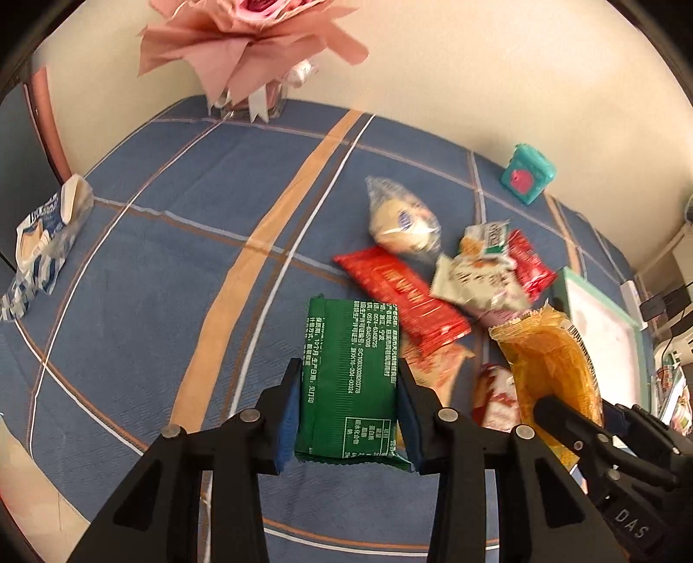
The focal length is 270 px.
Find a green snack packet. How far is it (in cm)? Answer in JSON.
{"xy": [347, 423], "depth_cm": 9.6}
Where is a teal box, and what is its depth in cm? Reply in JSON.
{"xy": [528, 173], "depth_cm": 32.5}
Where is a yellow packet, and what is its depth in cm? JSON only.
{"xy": [545, 351], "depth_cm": 10.7}
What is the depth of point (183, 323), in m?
0.186
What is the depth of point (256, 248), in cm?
23.0
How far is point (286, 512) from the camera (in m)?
0.136
